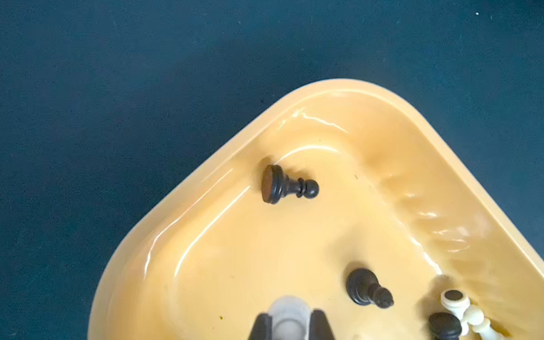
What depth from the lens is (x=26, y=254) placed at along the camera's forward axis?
17.3 centimetres

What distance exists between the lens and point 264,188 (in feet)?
0.585

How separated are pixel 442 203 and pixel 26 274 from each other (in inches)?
8.63

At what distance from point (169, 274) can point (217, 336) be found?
40 millimetres

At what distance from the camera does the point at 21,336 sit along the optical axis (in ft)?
0.555

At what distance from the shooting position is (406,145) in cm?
14.7

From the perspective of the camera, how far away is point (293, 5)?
0.205 metres

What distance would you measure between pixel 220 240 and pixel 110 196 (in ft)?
0.216

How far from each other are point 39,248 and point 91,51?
0.107 m

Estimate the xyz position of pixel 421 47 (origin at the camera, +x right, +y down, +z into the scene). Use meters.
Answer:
(0.106, -0.081, 0.211)

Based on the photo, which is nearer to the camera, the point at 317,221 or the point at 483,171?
the point at 317,221

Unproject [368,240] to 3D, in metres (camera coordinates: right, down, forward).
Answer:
(0.059, 0.040, 0.187)

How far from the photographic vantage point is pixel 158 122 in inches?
7.39

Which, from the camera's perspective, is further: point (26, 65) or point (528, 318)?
point (26, 65)

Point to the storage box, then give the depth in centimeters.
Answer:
[377, 108], 13.9 centimeters

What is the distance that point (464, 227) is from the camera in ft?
0.497

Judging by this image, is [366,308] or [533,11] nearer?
[366,308]

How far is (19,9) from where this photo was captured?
0.187m
